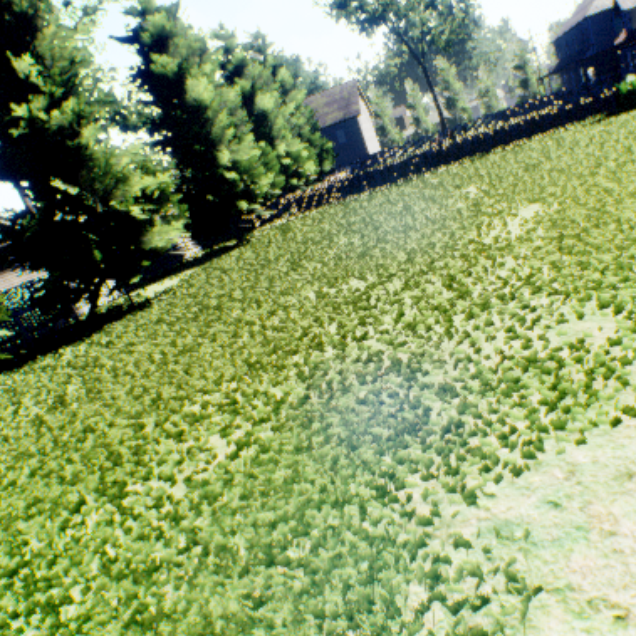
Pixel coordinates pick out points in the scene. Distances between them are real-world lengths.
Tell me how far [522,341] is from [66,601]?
181 inches

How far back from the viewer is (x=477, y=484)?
368 cm

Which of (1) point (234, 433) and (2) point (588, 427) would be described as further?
(1) point (234, 433)

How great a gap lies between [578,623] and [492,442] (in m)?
1.69

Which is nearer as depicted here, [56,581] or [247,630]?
[247,630]

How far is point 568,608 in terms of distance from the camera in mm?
2609

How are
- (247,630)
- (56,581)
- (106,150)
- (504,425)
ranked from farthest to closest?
(106,150)
(56,581)
(504,425)
(247,630)

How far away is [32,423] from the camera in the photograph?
9.44 meters

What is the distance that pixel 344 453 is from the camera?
4.74 meters

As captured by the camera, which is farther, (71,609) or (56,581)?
(56,581)

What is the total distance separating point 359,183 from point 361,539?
26431 mm

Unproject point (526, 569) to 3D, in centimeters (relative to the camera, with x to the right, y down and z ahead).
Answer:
(118, 141, 293)

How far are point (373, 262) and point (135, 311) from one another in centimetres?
865

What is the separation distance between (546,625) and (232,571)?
2.20 metres

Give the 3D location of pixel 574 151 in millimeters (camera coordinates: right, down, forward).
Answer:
(8686, -5625, 16938)

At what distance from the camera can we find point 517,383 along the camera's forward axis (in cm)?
478

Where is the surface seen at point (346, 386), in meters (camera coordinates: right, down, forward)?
(0.35, 0.76, 6.05)

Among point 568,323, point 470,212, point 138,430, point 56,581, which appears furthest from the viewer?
point 470,212

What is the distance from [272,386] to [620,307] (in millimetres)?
4255

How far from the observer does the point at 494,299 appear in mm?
7016

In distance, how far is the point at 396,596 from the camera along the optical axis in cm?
307

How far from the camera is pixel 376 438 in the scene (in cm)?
478

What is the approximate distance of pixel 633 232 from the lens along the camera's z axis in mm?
7410
